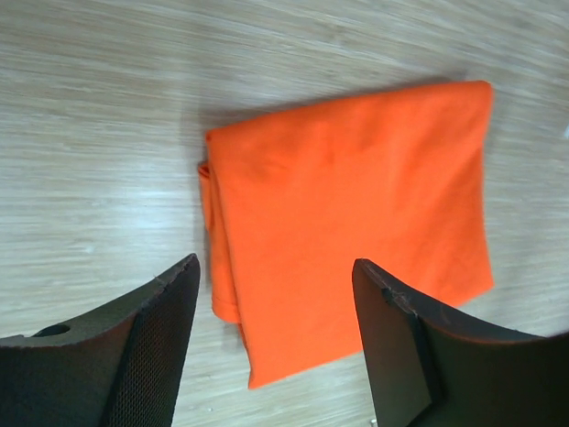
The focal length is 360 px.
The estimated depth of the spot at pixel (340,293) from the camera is 11.7 inches.
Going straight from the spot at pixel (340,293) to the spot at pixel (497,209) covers 8.8 inches.
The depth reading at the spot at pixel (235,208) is 9.0 inches.
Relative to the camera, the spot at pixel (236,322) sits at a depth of 10.6 inches.
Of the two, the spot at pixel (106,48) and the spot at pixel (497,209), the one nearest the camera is the spot at pixel (106,48).
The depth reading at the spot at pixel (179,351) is 4.6 inches.
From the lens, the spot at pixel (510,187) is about 15.3 inches away.
